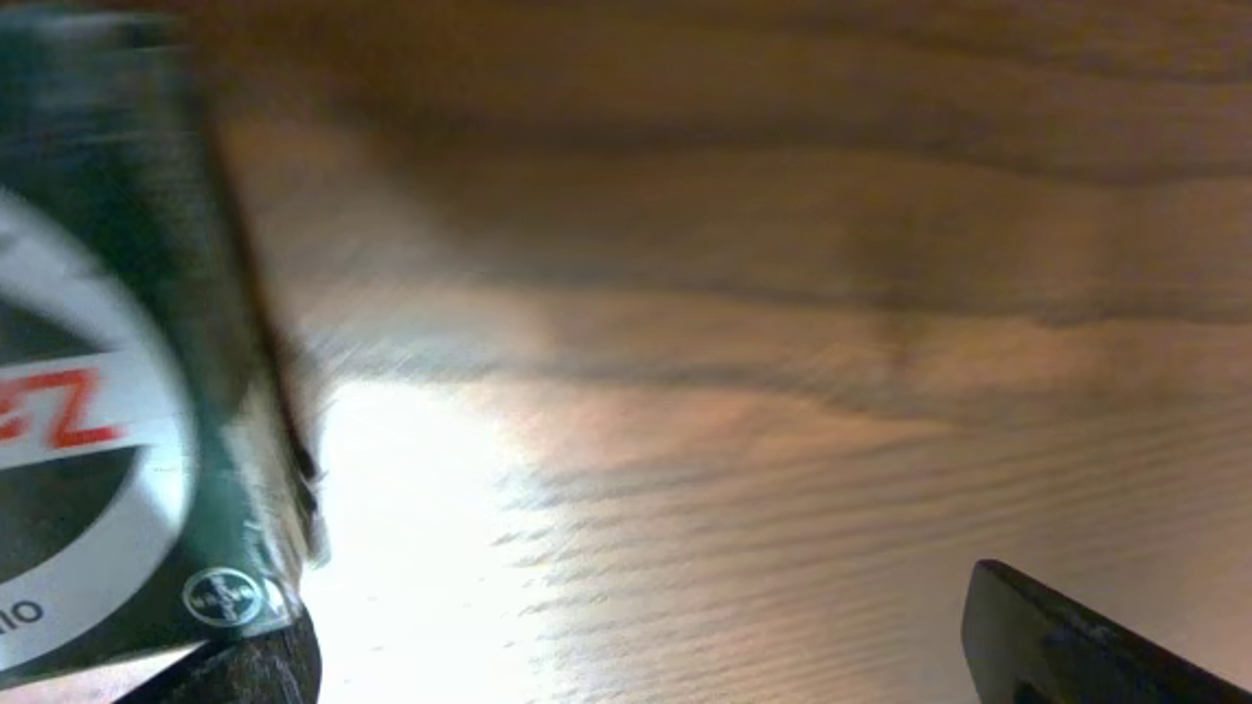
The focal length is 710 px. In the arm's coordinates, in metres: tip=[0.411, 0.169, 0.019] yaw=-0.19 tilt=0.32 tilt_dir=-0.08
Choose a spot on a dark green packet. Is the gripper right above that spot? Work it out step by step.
Dark green packet: pixel (121, 531)
Going straight down, the gripper lands at: (570, 538)
Gap right in the picture ≈ -0.058 m
Gap up in the picture ≈ 0.019 m
Picture right, in the arm's axes = (cos(yaw), sin(yaw)) = (cos(-0.19), sin(-0.19)) = (0.982, -0.189)
Picture up, in the arm's axes = (-sin(yaw), cos(yaw)) = (0.189, 0.982)
Move = gap right · picture right + gap up · picture up = -0.058 · (0.982, -0.189) + 0.019 · (0.189, 0.982) = (-0.053, 0.030) m
Target = tip + move = (0.411, 0.169) + (-0.053, 0.030) = (0.358, 0.199) m
Distance to move = √((-0.053)² + 0.030²) = 0.061 m
Lined up (within 0.02 m)? 0.061 ≥ 0.02, so no
